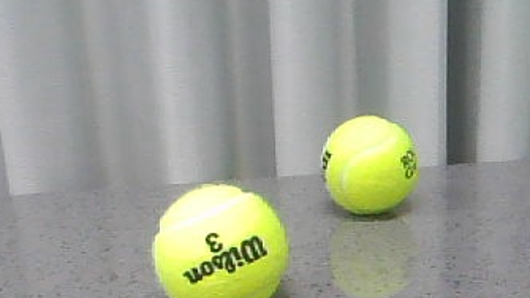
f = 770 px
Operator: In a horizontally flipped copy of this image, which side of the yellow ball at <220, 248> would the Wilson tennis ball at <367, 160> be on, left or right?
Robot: left
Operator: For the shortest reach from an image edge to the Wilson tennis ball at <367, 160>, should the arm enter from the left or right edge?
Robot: right
